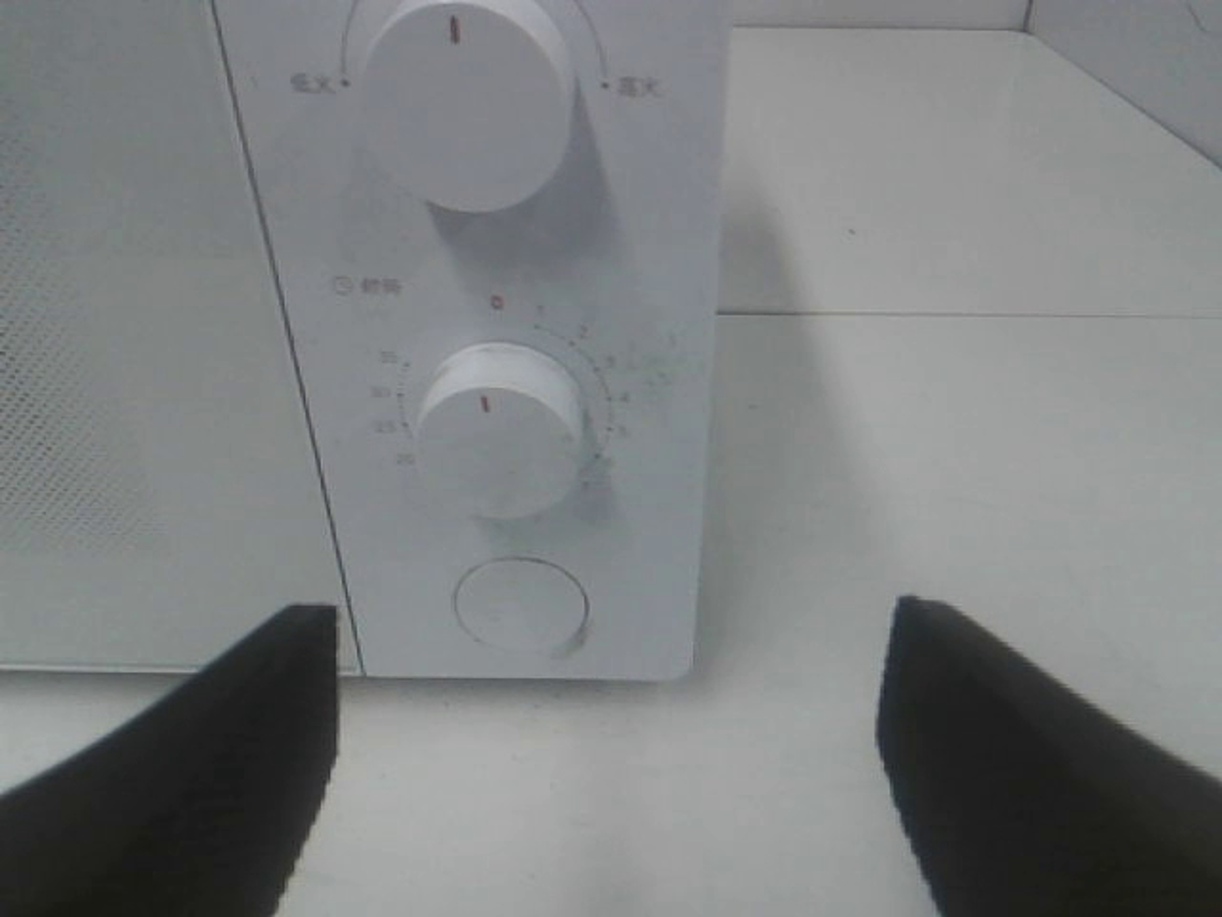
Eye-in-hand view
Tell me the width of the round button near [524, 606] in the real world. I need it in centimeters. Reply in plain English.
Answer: In reality, the round button near [524, 606] is 3.6 cm wide.
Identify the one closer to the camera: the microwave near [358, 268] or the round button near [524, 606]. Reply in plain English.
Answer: Looking at the microwave near [358, 268] and the round button near [524, 606], the camera sits closer to the microwave.
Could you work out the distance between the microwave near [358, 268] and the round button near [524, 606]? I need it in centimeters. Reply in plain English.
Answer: The direct distance between the microwave near [358, 268] and the round button near [524, 606] works out to 10.2 cm.
